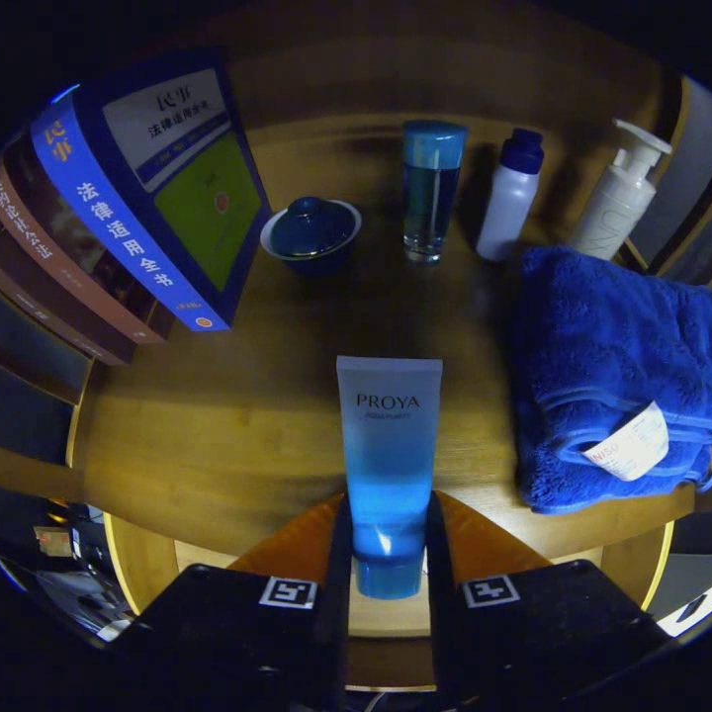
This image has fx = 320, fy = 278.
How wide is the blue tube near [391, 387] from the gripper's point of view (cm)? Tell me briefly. Probably around 3.2 cm.
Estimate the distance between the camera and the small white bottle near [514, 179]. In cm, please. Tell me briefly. Somewhere near 17.6 cm.
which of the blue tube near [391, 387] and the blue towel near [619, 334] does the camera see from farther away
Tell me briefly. The blue towel, by depth.
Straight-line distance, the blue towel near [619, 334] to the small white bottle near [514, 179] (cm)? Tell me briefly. approx 13.8 cm
